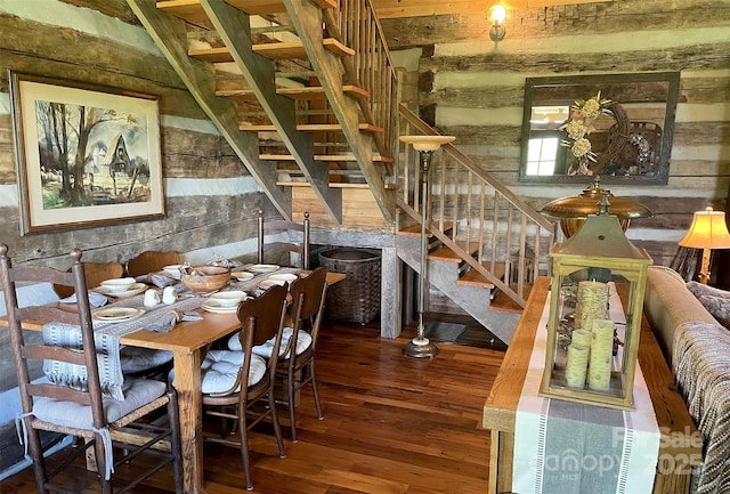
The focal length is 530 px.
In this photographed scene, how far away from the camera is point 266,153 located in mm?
4281

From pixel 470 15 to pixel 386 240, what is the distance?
2236 millimetres

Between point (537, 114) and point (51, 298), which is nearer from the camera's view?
point (51, 298)

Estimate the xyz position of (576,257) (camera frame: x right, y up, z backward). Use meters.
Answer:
(0.54, -0.03, -1.34)

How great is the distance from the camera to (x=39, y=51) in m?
2.55

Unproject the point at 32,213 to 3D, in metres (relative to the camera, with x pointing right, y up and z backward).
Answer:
(-1.60, 0.16, -2.55)

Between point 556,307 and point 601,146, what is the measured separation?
12.0ft

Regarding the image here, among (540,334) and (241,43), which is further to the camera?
(241,43)

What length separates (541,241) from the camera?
488 centimetres

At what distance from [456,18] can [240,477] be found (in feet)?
13.9

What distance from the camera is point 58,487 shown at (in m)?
2.15

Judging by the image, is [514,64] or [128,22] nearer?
[128,22]

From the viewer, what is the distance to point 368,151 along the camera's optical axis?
371 centimetres

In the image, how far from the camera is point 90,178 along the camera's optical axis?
288 centimetres

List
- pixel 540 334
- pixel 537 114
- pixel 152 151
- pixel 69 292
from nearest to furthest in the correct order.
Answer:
pixel 540 334 < pixel 69 292 < pixel 152 151 < pixel 537 114

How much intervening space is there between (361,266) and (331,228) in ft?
1.52

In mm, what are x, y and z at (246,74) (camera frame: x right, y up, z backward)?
(-711, 1037, -3191)

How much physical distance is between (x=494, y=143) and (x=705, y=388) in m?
3.90

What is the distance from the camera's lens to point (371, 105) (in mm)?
3672

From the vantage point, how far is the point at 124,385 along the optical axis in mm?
2219

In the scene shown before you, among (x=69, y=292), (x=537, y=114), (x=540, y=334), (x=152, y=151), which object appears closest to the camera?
(x=540, y=334)

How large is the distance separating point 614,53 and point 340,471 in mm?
4020

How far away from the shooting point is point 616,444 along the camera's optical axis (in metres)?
1.25
